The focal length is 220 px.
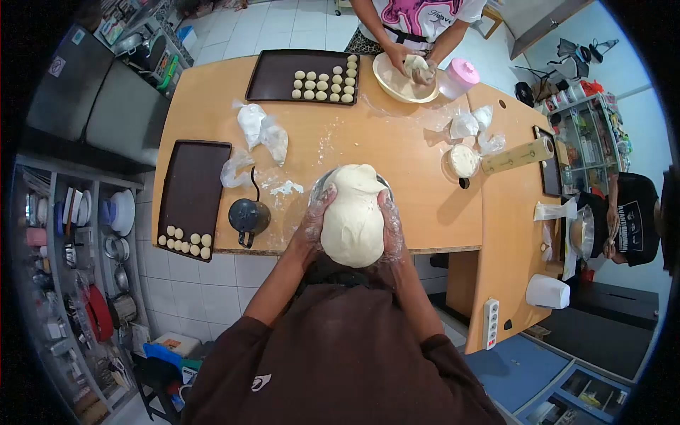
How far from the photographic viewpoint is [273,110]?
1.988ft

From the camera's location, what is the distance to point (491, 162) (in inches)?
25.02

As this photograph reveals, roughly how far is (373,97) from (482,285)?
79.0 centimetres

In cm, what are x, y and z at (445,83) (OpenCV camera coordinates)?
(37.0, -50.4, 62.3)

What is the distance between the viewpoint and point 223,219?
1.906 feet

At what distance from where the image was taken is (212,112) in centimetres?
54.8

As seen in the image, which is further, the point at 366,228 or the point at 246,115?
the point at 246,115

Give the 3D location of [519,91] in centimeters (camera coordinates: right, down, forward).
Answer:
(205.1, -152.6, 158.8)

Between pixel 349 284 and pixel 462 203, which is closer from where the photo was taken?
pixel 349 284

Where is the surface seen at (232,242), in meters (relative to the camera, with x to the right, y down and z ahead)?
(-0.338, 0.066, 0.591)

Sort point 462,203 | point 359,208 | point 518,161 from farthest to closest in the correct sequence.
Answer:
point 462,203
point 518,161
point 359,208

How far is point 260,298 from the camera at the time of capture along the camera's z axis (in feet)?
1.142

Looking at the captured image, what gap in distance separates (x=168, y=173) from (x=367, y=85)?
74.9 cm

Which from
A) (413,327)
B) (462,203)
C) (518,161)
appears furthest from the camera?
(462,203)

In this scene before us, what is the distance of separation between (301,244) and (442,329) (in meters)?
0.317

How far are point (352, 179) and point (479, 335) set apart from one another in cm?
84.3

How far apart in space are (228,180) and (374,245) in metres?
0.449

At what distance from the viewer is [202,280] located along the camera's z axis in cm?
122.7

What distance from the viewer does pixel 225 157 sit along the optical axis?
579 mm

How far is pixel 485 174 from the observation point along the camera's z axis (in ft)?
2.216

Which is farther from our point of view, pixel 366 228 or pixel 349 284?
pixel 349 284

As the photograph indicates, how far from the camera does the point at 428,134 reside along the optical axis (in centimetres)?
66.7

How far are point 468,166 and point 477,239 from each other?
26.3 cm
